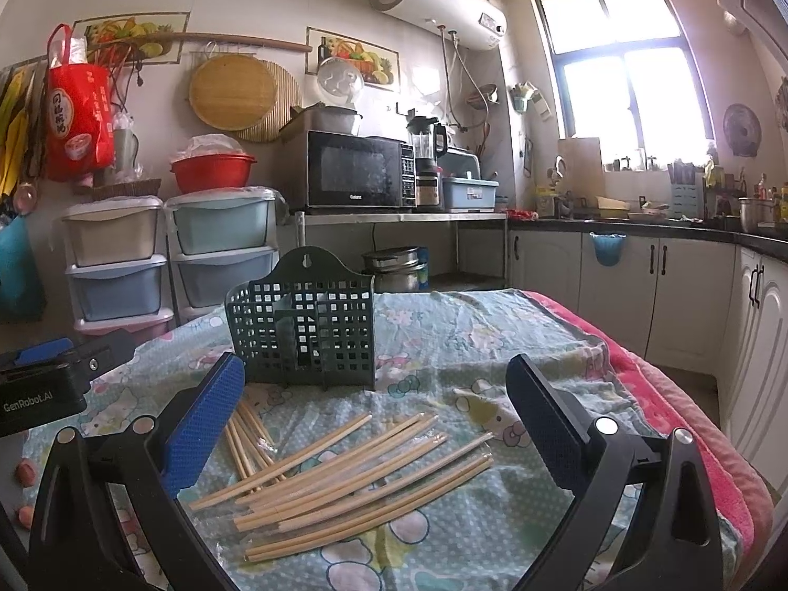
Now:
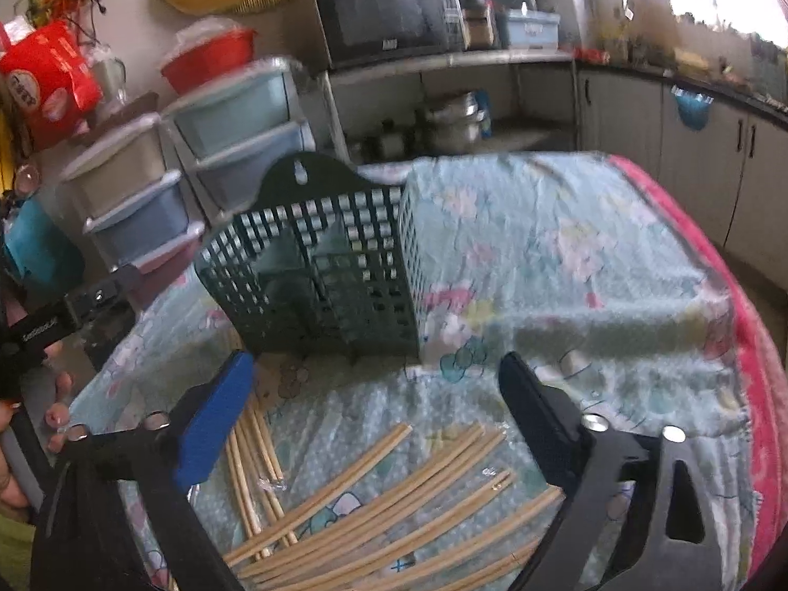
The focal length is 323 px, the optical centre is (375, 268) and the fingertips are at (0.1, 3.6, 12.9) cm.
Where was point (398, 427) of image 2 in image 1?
[362, 415]
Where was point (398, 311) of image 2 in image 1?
[363, 354]
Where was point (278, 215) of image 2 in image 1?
[282, 288]
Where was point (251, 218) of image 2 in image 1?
[262, 288]
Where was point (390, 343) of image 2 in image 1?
[353, 376]
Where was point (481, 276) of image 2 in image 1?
[414, 352]
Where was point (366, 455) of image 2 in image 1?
[340, 429]
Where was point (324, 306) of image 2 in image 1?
[309, 349]
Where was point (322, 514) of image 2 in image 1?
[308, 462]
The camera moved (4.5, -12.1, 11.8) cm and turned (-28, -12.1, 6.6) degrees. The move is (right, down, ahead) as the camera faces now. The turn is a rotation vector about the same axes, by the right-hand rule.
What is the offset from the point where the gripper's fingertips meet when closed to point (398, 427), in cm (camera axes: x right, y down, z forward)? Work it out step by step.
In image 1: (362, 415)
Lens distortion: small
With the camera's turn undone = (362, 415) rotated by (28, 12.1, -6.6) degrees = (437, 245)
Parallax in y = 245 − 427 = -182 px
Pixels from centre = 245 − 268 = -23 px
Depth = (focal length × move down − pixels from centre × move ahead) / parallax = (323 × (-12.1) − (-23) × 11.8) / (-182) = (-3908.3 − (-271.4)) / (-182) = -3636.9 / (-182) = 20.0 cm
Right of the camera ≈ 1.5 cm
Down from the camera ≈ 10.8 cm
Offset = (right, down, depth) − fingertips = (1.5, 10.8, 20.0) − (0.1, 3.6, 12.9) = (1.4, 7.2, 7.1) cm
If I closed now, would that point be between the fingertips? no
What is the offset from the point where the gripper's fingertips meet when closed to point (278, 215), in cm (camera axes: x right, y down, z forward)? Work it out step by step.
In image 1: (282, 288)
Lens distortion: small
With the camera's turn undone = (282, 288) rotated by (28, 12.1, -6.6) degrees = (342, 131)
Parallax in y = 131 − 215 = -84 px
Pixels from centre = 131 − 268 = -137 px
Depth = (focal length × move down − pixels from centre × move ahead) / parallax = (323 × (-12.1) − (-137) × 11.8) / (-84) = (-3908.3 − (-1616.6)) / (-84) = -2291.7 / (-84) = 27.3 cm
Right of the camera ≈ -8.6 cm
Down from the camera ≈ -4.6 cm
Offset = (right, down, depth) − fingertips = (-8.6, -4.6, 27.3) − (0.1, 3.6, 12.9) = (-8.7, -8.2, 14.4) cm
If I closed now, would that point be between the fingertips? no
